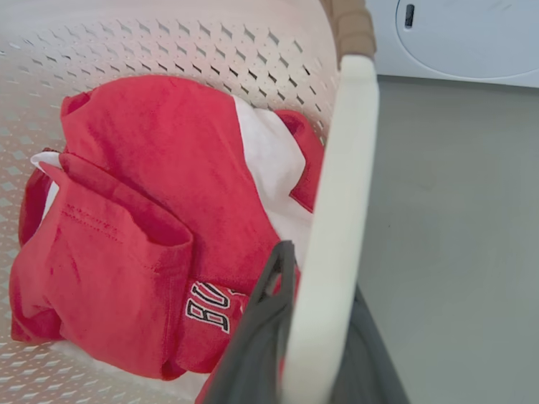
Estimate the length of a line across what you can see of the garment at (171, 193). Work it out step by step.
Physical size ≈ 15.4 cm
Edge pixels: (121, 368), (203, 86)
Apparent size = sqrt((203 - 121)^2 + (368 - 86)^2) = 294 px
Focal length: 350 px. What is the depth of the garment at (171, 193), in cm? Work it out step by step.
Depth = focal length * physical size / apparent size = 350 * 15.4 / 294 = 18.3 cm
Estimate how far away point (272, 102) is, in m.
0.191
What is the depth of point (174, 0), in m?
0.158
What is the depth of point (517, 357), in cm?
20.2
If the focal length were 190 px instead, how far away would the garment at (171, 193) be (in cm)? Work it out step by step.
Depth = focal length * physical size / apparent size = 190 * 15.4 / 294 = 10.0 cm
